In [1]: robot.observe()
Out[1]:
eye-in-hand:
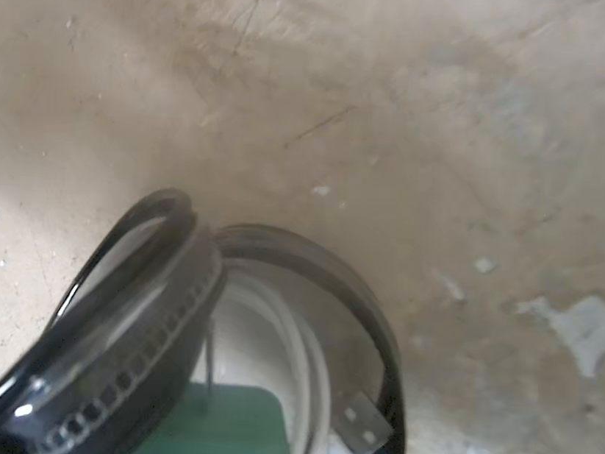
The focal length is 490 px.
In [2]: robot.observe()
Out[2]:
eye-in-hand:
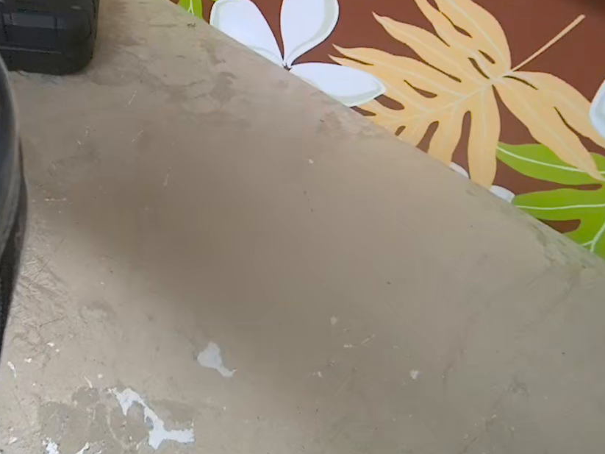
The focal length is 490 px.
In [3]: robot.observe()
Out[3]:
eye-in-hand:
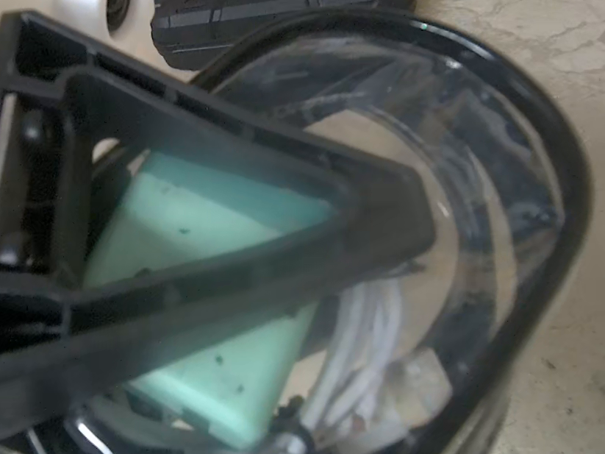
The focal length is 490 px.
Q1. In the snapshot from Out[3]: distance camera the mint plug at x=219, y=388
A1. Approximately 78 millimeters.

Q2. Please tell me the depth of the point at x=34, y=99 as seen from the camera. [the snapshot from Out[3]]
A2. Somewhere near 71 millimeters.

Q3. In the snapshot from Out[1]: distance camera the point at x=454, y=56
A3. About 155 millimeters.

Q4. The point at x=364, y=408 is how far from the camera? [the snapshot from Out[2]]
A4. Somewhere near 415 millimeters.

